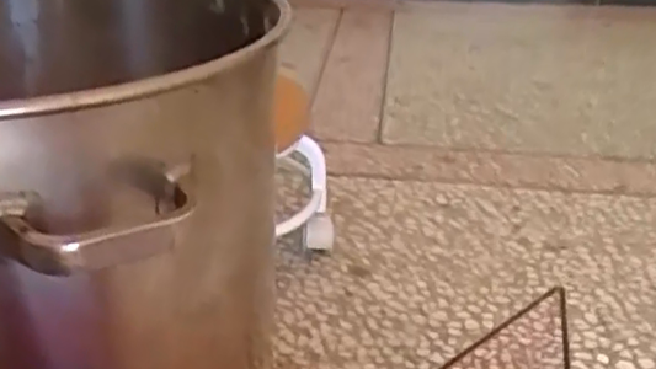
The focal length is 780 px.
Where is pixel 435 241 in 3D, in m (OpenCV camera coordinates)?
(0.151, 0.082, 1.114)

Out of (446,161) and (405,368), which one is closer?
(405,368)

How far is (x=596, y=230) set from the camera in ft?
3.79

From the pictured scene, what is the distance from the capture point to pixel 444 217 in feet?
3.90

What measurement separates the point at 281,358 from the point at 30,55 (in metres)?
0.42

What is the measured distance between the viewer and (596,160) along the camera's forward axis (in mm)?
1439

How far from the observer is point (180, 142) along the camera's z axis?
48.9 centimetres

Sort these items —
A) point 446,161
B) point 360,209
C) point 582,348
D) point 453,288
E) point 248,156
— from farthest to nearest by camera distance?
point 446,161
point 360,209
point 453,288
point 582,348
point 248,156

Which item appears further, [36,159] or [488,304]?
[488,304]

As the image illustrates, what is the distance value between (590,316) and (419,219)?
0.32 m

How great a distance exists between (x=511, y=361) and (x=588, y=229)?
0.36 metres

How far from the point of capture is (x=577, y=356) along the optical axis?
865mm

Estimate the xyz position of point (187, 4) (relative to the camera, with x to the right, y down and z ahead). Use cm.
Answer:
(-13.8, -17.6, 77.7)

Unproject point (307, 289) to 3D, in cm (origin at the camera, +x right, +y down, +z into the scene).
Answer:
(-2.7, 13.6, 100.0)

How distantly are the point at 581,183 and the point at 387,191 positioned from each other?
12.49 inches

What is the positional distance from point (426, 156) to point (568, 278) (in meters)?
0.48

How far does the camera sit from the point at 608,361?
0.86m

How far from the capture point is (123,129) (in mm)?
471

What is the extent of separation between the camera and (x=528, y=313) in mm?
947

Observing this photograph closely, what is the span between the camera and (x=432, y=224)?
3.833 ft

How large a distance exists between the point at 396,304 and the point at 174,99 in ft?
1.84

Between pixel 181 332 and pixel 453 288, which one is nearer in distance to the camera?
pixel 181 332

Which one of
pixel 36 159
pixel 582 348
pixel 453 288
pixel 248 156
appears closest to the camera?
pixel 36 159
